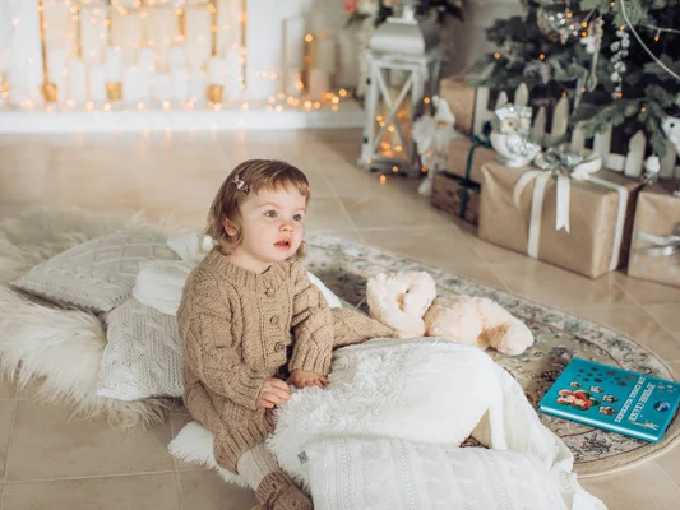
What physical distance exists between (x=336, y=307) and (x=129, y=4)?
2928 millimetres

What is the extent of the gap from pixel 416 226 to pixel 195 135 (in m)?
1.46

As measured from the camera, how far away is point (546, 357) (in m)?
2.38

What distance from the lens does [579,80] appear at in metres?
3.08

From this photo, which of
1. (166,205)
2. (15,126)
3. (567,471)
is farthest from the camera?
(15,126)

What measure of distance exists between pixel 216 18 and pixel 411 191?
163 cm

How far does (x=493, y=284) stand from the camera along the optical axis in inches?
112

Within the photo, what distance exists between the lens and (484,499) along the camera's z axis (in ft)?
5.01

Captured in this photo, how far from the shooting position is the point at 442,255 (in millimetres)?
3056

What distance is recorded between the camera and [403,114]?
12.7ft

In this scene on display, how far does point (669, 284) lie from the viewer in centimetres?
287

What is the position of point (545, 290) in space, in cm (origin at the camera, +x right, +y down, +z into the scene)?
(60, 10, 280)

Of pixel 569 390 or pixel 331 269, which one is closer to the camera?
pixel 569 390

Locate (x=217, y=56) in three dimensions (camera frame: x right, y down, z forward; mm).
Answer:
(-606, -982, 4744)

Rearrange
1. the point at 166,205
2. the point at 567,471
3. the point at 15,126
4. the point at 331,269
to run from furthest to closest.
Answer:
1. the point at 15,126
2. the point at 166,205
3. the point at 331,269
4. the point at 567,471

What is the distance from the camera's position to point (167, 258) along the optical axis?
2522mm

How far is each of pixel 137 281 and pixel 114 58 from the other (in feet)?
8.55

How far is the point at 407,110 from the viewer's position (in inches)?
152

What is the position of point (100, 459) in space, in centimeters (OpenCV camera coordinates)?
(-48, 41, 191)

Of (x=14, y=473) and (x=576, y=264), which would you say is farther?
(x=576, y=264)

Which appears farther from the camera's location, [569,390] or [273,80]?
[273,80]

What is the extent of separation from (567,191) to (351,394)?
53.0 inches

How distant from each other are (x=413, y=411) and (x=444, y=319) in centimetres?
68
